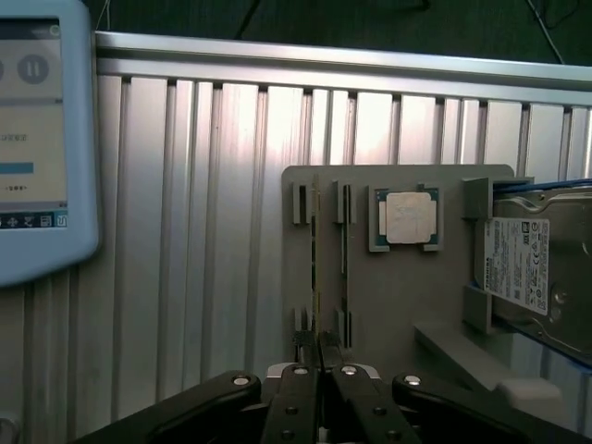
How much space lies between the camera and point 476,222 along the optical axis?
31.3 cm

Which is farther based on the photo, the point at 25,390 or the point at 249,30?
the point at 249,30

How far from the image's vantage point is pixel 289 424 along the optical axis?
0.079m

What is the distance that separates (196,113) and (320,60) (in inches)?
4.69

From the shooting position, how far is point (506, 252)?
0.271 m

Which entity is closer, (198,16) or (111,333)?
(111,333)

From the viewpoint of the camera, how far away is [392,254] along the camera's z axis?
32.1 centimetres

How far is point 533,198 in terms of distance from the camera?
0.809ft

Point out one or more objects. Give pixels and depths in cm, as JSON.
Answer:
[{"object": "hard drive", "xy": [527, 269], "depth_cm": 24.7}, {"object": "pale-framed screen", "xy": [36, 139], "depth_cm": 28.7}, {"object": "square silver processor", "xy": [407, 219], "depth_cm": 30.8}]

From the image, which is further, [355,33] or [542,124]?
[355,33]

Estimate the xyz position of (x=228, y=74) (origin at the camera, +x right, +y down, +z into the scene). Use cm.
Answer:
(-5.9, -13.4, 32.0)

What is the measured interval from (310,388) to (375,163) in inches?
10.20

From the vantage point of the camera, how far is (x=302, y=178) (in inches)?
12.50

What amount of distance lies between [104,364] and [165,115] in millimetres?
230

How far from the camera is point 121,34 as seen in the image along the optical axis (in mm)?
313

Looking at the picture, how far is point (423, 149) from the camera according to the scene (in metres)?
0.328

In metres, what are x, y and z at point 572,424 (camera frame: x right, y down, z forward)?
(0.265, 0.189, 0.345)

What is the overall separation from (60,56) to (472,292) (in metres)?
0.390
